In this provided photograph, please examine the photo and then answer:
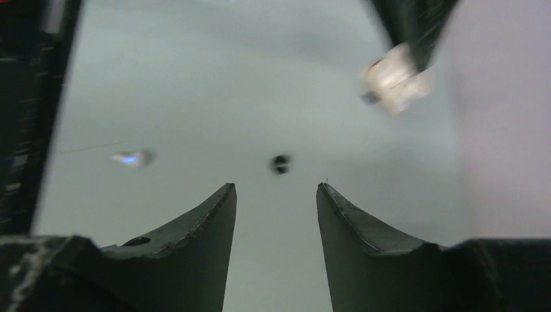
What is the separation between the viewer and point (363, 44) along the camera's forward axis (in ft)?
1.795

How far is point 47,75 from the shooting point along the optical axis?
0.309 meters

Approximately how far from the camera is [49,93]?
307mm

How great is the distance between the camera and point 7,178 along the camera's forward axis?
0.274 metres

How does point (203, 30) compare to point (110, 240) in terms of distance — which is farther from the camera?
point (203, 30)

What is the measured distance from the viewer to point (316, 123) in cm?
45.5

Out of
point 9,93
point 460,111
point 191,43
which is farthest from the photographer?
point 460,111

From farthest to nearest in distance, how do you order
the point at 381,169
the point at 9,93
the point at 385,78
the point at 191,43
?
the point at 381,169 → the point at 191,43 → the point at 9,93 → the point at 385,78

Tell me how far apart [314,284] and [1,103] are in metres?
0.422

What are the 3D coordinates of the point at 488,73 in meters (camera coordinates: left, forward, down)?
(-0.429, 0.563, -0.172)

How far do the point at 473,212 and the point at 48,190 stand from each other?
2.277 feet

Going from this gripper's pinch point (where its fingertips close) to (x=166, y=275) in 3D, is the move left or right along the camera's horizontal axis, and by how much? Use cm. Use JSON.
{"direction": "left", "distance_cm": 2.2}

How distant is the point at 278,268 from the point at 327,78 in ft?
1.048

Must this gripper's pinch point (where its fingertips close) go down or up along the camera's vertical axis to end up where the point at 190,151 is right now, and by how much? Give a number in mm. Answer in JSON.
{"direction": "up", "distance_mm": 25}

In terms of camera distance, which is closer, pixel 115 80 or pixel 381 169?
pixel 115 80

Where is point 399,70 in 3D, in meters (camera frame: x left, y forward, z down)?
(-0.099, 0.224, -0.070)

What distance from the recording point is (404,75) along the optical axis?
0.225 m

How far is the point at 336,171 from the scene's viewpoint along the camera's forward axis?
0.452 meters

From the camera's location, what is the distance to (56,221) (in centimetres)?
28.5

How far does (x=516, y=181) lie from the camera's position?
0.500 m

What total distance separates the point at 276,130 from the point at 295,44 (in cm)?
16.4

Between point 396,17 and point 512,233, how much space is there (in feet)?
1.667

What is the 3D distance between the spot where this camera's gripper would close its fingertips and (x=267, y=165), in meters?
0.252

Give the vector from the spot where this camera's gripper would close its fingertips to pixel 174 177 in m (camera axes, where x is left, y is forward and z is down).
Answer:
(0.127, 0.194, 0.008)

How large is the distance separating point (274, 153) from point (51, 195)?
0.266 meters

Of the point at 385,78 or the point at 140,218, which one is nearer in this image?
the point at 385,78

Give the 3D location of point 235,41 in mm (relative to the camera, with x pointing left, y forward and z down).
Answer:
(64, 422, -176)
